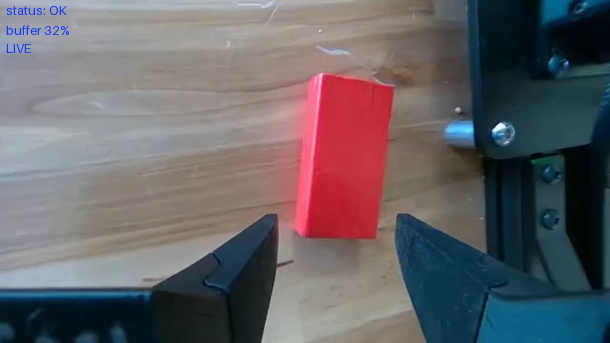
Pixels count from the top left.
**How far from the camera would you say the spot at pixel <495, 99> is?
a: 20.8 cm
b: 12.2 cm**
b

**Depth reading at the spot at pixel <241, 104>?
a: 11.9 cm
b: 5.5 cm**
a

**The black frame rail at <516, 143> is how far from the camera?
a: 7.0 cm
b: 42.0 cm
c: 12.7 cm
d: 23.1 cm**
c

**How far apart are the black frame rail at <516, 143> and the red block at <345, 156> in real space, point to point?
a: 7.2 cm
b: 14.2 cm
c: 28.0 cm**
a

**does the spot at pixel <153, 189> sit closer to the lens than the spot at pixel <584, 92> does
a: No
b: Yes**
b

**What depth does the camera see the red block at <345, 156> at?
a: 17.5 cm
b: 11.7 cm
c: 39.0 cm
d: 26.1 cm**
b

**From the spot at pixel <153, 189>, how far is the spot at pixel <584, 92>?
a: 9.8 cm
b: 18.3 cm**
b

